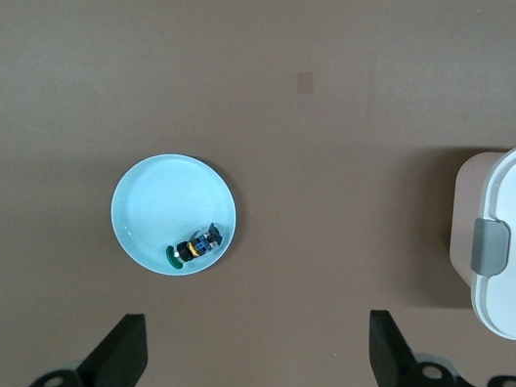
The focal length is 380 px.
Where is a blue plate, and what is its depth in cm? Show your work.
Pixel: (169, 195)
Edge pixels: (111, 215), (236, 215)
Size in the image = 236 - 111 = 125 px
Real size ≈ 18.1 cm
Distance from the camera = focal length × real size / size in the image = 380 × 18.1 / 125 = 55.0 cm
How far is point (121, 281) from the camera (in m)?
0.589
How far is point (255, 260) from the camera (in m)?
0.583
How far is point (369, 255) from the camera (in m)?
0.582
